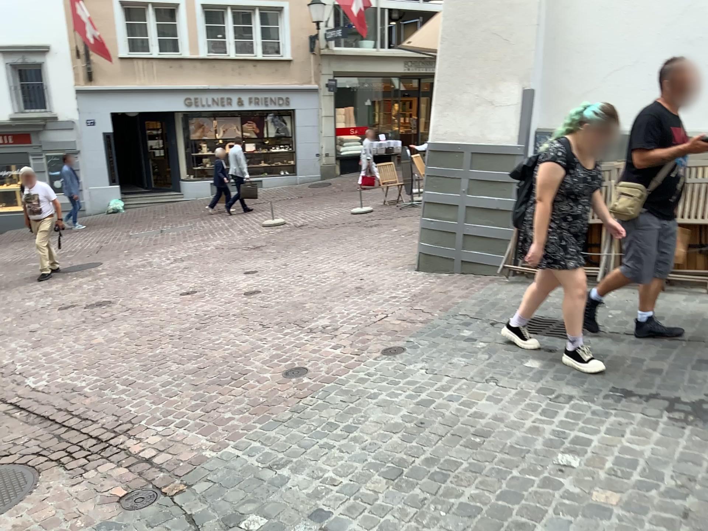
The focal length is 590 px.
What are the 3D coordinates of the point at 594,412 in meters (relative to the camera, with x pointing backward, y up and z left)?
(-3.03, -0.75, -1.27)

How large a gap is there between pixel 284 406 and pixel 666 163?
264 cm

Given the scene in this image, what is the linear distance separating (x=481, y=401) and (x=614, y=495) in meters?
1.01

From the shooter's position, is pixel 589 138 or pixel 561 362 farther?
pixel 561 362

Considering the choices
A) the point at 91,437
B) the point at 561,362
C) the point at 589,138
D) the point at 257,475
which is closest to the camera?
the point at 257,475

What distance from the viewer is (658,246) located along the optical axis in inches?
139

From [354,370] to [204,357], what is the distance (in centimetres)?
131

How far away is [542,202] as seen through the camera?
3.31 metres

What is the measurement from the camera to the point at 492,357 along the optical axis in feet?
12.9

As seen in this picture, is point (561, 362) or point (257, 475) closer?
point (257, 475)

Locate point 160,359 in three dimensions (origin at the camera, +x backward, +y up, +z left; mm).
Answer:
(-4633, -738, 1476)

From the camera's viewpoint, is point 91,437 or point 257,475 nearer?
point 257,475

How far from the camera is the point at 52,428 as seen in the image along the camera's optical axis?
362 centimetres

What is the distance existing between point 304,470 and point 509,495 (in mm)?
947

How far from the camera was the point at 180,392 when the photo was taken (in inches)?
155

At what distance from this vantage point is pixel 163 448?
10.5 ft

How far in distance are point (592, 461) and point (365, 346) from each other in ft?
6.81

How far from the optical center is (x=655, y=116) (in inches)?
131

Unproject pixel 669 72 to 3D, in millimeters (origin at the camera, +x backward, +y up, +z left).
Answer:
(-3436, 1131, -1874)

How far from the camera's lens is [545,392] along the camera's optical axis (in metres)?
3.31

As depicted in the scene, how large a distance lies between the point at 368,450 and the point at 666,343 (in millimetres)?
2276

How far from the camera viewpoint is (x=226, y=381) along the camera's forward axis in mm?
4027

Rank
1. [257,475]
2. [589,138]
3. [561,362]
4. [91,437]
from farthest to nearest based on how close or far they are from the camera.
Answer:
[561,362] → [91,437] → [589,138] → [257,475]
